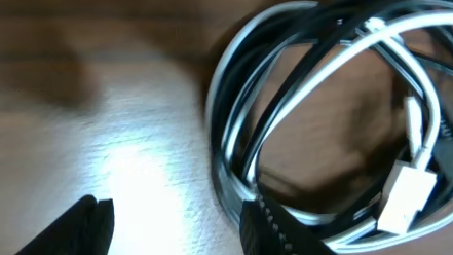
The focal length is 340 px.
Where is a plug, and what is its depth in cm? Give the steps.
Position in the image: (409, 182)
Endpoints: (390, 233), (416, 169)
Apparent size = √((416 − 390)² + (233 − 169)²) = 69 px
Physical size ≈ 2.7 cm
Depth = focal length × physical size ÷ apparent size = 340 × 2.7 ÷ 69 = 13.3 cm
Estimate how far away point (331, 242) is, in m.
0.14
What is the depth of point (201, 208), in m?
0.15
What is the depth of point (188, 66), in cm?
12.4
